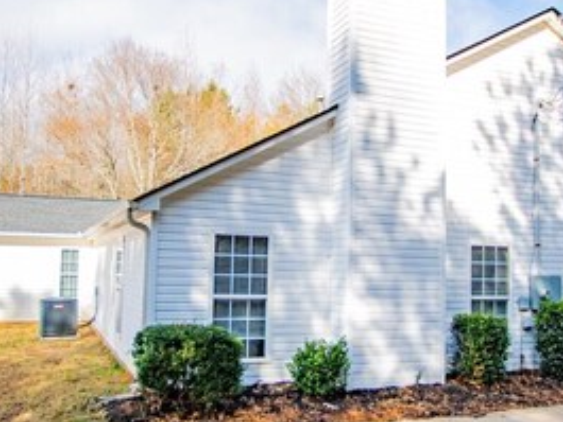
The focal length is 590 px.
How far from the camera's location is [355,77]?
334 inches

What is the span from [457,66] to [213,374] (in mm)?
6465

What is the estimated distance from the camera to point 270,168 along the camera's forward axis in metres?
8.52

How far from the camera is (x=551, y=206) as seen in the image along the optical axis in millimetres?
10542

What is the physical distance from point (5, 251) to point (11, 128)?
15.2 metres

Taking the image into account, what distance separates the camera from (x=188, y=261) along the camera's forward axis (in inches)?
317

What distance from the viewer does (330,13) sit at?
359 inches

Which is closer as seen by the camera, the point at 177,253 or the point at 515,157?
the point at 177,253

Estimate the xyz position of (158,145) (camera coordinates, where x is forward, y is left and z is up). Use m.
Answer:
(28.29, 5.98, 3.13)

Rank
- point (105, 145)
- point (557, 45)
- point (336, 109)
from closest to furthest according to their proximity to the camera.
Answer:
point (336, 109) → point (557, 45) → point (105, 145)

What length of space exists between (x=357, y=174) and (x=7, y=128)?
1046 inches

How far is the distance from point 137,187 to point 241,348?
21.9m

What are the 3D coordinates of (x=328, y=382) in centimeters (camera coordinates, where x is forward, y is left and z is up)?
(791, -63, -236)

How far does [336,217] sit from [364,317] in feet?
4.95

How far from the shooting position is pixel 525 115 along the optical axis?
34.5ft

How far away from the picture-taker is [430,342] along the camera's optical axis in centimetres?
881

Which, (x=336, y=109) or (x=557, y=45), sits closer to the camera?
(x=336, y=109)

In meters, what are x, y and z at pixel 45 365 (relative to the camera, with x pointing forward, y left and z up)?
(10.27, 4.24, -2.79)

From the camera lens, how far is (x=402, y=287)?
863cm

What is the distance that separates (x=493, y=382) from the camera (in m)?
8.95

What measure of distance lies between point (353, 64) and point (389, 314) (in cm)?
365

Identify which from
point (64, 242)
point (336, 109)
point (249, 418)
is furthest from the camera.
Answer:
point (64, 242)

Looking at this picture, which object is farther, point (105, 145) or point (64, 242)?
point (105, 145)
